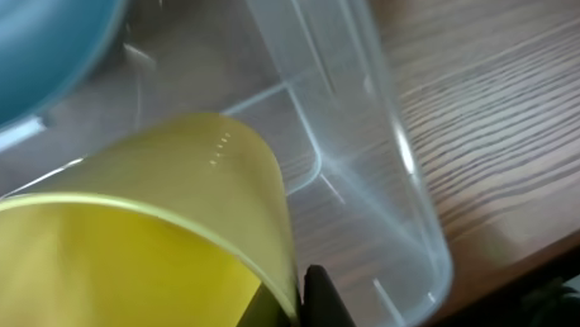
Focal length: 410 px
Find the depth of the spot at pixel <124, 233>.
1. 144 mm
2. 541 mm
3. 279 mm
1.

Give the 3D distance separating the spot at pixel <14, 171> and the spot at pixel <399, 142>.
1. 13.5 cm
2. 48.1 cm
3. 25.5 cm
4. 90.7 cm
3.

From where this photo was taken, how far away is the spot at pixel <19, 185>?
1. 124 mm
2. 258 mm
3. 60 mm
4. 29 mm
2.

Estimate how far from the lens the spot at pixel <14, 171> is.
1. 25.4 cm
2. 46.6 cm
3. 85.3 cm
1.

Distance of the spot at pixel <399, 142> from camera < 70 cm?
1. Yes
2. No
1.

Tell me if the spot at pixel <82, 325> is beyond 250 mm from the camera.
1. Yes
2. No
2.

